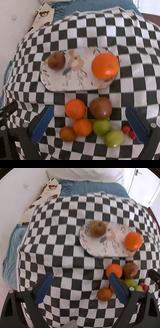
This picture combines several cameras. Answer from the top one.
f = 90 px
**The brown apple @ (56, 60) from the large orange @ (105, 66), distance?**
158 mm.

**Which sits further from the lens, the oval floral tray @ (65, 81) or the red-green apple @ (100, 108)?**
The oval floral tray.

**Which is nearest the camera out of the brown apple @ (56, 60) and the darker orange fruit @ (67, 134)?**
The darker orange fruit.

